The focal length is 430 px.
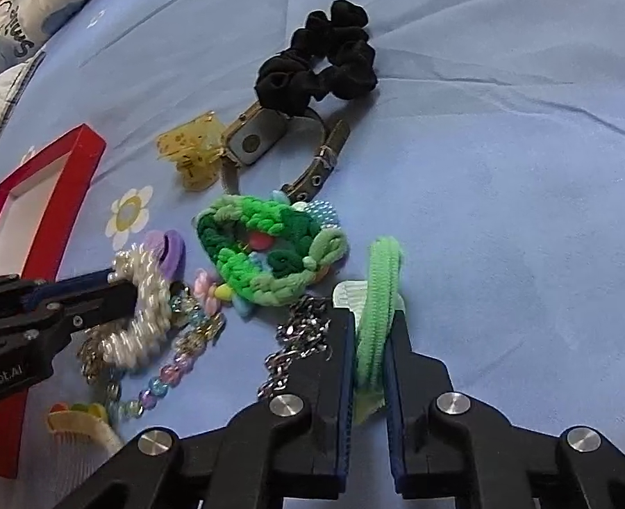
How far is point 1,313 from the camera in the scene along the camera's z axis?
0.617ft

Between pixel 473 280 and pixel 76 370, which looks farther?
pixel 76 370

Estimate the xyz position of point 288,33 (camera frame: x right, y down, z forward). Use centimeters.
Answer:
(-1.8, -14.1, 25.1)

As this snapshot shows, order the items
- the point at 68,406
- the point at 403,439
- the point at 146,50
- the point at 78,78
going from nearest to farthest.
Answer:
the point at 403,439
the point at 68,406
the point at 146,50
the point at 78,78

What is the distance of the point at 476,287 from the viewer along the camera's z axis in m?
0.127

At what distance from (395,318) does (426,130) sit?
8.6cm

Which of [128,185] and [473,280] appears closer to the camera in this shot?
[473,280]

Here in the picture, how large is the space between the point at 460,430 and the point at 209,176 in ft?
0.620

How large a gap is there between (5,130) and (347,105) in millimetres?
772

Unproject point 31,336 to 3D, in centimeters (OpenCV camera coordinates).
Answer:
(-11.6, 3.6, 14.6)

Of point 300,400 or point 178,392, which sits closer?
point 300,400

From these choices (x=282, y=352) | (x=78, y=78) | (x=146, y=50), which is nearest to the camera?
(x=282, y=352)

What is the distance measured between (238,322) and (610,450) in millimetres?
140

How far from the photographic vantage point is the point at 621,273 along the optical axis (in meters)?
0.102

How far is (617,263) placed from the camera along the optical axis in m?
0.104

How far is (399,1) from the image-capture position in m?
0.212

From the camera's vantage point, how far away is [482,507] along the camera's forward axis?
53 millimetres

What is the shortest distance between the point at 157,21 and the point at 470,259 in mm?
438

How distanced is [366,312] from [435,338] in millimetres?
27

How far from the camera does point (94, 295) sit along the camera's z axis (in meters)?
0.187

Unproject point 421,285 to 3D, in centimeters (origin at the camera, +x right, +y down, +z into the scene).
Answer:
(3.6, 1.1, 13.8)

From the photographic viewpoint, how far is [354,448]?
0.124 meters

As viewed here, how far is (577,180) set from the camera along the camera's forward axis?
0.122 meters
